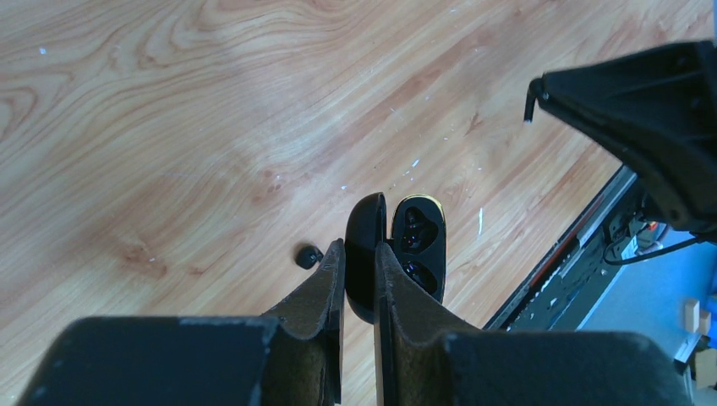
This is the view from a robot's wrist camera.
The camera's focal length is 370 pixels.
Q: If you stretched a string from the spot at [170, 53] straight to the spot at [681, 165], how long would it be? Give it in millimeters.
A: 292
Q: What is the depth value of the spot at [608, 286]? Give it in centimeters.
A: 53.7
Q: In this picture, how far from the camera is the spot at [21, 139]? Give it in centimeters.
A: 18.0
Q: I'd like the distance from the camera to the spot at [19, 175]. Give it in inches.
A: 7.2
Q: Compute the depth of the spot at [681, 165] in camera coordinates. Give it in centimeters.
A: 20.0
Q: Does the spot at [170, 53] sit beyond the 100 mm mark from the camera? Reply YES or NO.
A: YES.
